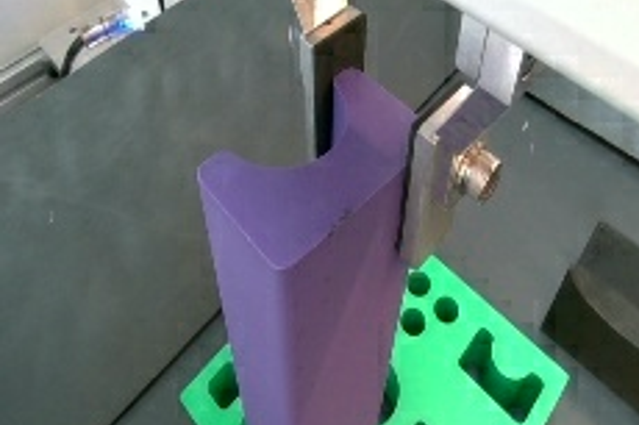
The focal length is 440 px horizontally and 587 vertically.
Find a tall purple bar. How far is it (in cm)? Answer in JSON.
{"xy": [309, 268], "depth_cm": 11.6}
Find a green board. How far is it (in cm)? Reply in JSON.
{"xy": [468, 401], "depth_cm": 35.1}
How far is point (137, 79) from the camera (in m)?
0.310
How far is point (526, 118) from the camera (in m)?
0.571
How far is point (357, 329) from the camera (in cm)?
16.4
